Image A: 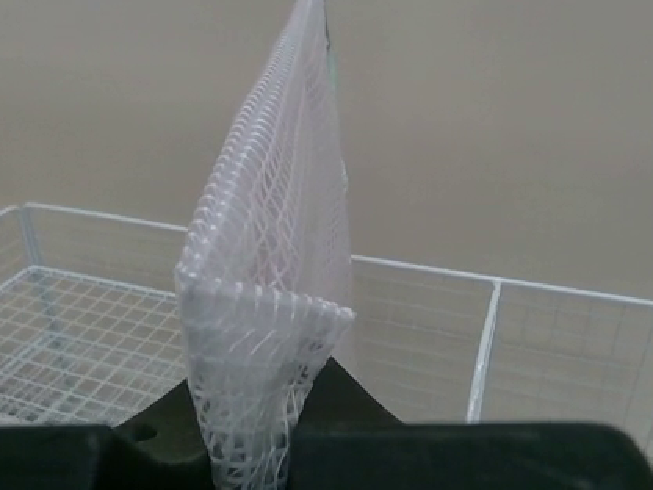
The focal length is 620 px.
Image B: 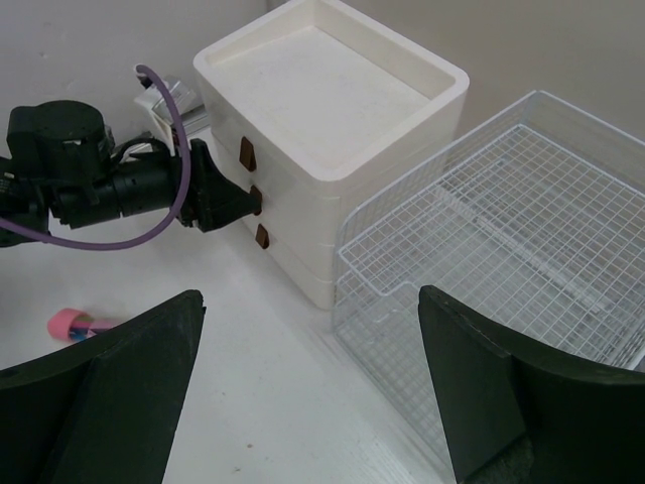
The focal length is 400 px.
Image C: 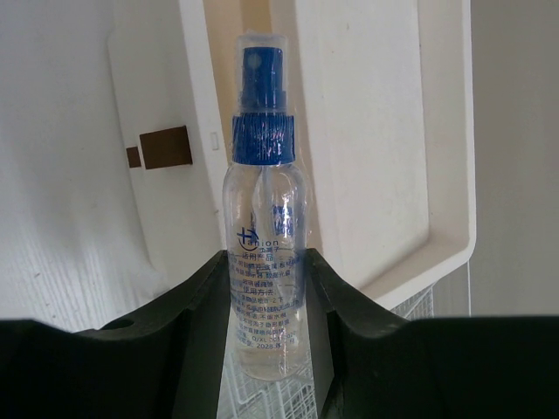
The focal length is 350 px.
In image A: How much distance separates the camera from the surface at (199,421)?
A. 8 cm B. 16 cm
A

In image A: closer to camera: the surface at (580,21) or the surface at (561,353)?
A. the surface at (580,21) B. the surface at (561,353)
A

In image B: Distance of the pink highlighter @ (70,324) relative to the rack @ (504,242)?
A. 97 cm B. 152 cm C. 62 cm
C

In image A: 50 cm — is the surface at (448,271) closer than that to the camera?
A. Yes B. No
A

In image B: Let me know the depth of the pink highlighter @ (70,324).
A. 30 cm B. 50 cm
B

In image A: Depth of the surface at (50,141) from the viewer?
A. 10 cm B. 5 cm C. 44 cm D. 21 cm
C

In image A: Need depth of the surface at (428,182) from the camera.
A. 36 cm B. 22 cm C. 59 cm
A

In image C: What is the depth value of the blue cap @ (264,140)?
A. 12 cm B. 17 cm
A

